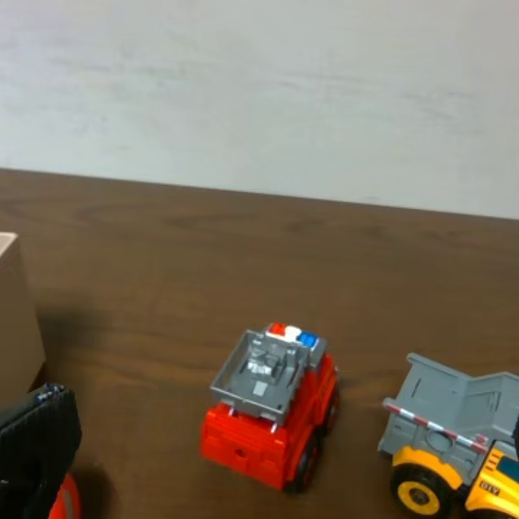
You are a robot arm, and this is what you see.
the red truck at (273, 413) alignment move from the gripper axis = 1.0 centimeters to the left and 8.4 centimeters down.
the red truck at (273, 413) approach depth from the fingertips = 9.5 centimeters.
